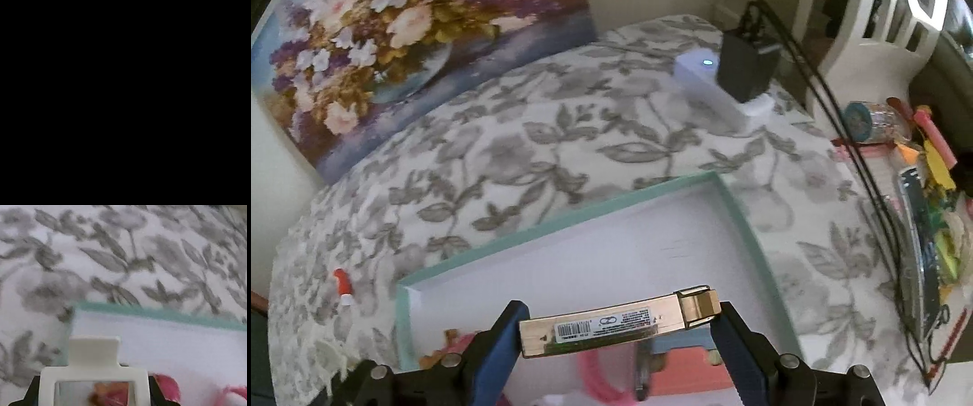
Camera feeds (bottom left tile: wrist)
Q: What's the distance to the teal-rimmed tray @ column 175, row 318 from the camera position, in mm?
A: 241 millimetres.
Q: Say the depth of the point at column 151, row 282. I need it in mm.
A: 281 millimetres.
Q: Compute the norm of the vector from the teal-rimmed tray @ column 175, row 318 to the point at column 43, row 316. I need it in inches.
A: 5.4 inches.
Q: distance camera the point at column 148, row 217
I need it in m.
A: 0.347 metres.
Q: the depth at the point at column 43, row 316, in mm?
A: 223 millimetres.
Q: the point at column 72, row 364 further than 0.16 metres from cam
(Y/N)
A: N.
